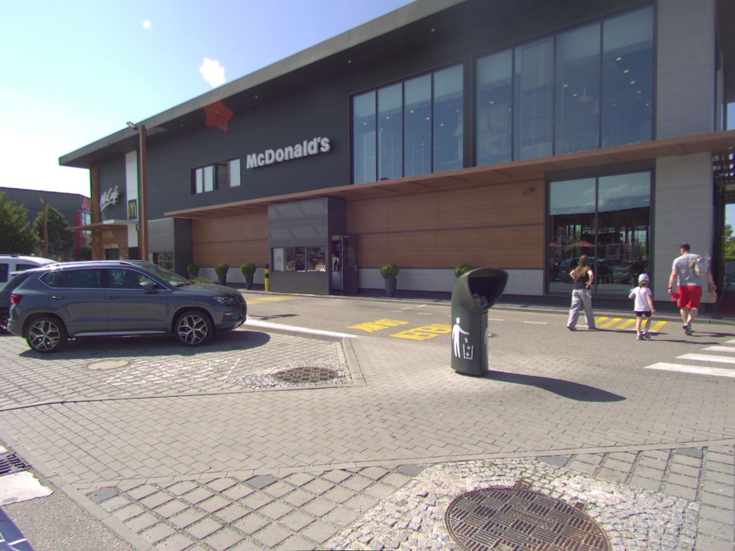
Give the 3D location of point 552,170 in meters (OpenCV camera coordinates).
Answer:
(5.35, -2.96, 13.60)

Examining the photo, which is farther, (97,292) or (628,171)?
(628,171)

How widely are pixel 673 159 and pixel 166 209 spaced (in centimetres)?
2547

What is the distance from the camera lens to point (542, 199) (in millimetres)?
13957

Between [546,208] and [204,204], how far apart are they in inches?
717

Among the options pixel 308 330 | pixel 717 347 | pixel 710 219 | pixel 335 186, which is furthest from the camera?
pixel 335 186

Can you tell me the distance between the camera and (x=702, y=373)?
6.07m

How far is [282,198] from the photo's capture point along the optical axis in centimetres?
1868

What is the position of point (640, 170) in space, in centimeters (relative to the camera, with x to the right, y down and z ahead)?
(720, -270, 1252)

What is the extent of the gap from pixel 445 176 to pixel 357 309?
16.1ft

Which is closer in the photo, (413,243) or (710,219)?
(710,219)

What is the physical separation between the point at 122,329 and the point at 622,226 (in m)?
62.4

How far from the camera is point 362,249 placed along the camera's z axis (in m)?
18.2

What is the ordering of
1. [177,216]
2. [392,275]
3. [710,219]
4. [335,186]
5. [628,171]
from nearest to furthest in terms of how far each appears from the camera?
1. [710,219]
2. [628,171]
3. [392,275]
4. [335,186]
5. [177,216]

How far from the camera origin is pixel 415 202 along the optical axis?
1664 cm

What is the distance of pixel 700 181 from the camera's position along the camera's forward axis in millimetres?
11687

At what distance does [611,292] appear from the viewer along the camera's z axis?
13133mm

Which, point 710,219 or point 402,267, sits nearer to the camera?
point 710,219

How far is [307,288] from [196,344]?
10.4 metres

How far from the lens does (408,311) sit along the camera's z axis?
14.1m

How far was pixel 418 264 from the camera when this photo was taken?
16651 mm

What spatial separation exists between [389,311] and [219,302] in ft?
21.6

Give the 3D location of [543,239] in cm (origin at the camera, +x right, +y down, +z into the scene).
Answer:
(525, -103, 1398)
